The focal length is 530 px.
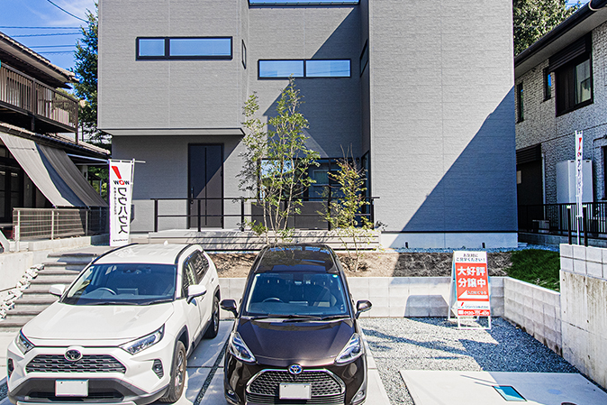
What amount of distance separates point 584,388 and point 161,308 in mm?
5044

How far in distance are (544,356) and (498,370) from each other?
98 cm

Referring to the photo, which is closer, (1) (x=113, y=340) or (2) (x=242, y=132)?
(1) (x=113, y=340)

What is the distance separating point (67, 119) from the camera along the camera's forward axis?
19.3 meters

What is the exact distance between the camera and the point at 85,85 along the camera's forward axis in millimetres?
24575

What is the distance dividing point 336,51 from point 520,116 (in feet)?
25.3

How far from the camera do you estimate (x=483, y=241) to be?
14.1m

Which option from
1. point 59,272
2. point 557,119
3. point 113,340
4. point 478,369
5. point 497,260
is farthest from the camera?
point 557,119

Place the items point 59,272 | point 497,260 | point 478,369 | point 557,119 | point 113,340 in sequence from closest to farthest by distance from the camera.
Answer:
1. point 113,340
2. point 478,369
3. point 59,272
4. point 497,260
5. point 557,119

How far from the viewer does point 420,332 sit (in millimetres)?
8967

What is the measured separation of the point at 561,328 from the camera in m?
7.60

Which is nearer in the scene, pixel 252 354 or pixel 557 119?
pixel 252 354

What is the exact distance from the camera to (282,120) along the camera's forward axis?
40.3 ft

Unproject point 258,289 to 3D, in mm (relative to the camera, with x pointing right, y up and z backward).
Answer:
(-559, -1064, -6744)

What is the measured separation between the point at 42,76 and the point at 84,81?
5525mm

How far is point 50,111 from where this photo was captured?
59.2 feet

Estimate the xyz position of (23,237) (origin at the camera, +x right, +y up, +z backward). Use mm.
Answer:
(-6374, -781, -12155)

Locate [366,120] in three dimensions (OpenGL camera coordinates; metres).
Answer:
(1.80, 2.35, -15.07)

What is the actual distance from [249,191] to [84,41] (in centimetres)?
1451

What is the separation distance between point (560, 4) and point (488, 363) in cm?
2429

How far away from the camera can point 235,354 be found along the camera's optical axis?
566 cm

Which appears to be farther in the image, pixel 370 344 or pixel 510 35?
pixel 510 35

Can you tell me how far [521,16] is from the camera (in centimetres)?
2491
